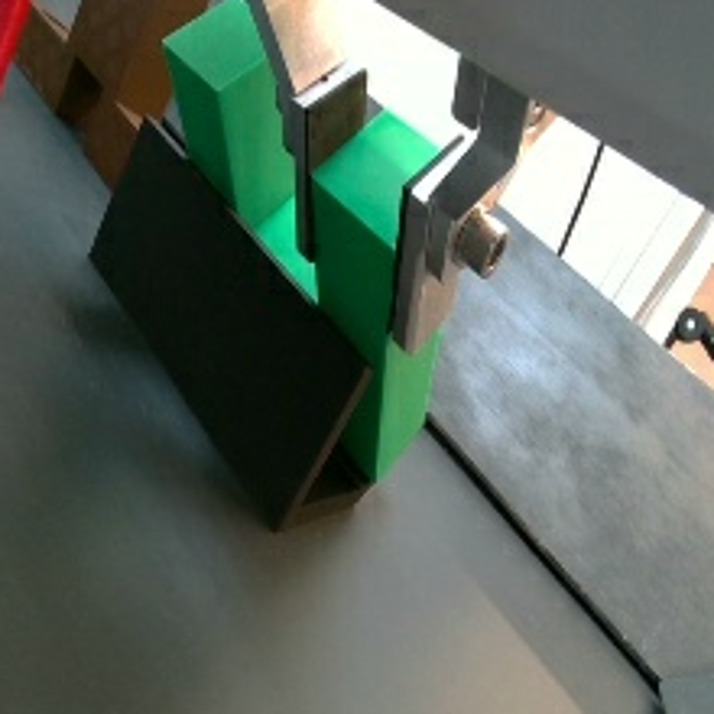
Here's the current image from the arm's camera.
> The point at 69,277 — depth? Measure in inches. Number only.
7.0
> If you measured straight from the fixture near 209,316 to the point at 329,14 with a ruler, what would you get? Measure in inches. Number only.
3.3
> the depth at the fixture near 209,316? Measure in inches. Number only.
6.7
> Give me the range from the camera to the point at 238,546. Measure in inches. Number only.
5.4
